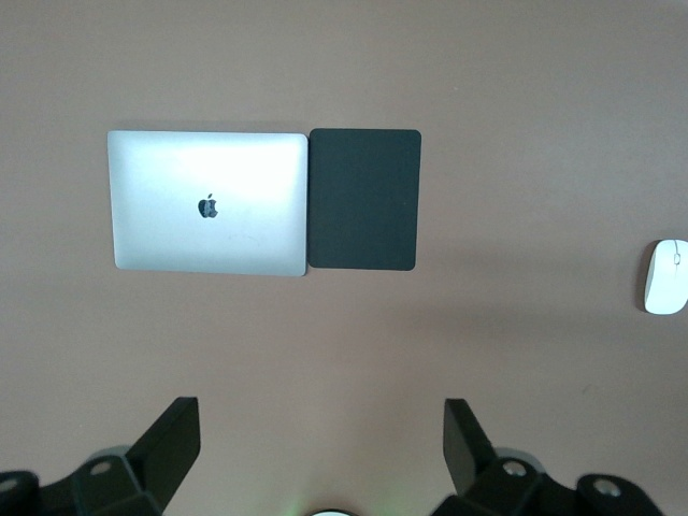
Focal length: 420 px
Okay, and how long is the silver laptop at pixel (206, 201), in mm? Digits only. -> 302
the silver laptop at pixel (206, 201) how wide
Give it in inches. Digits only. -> 8.2
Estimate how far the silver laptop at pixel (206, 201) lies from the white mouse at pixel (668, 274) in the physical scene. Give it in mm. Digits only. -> 688
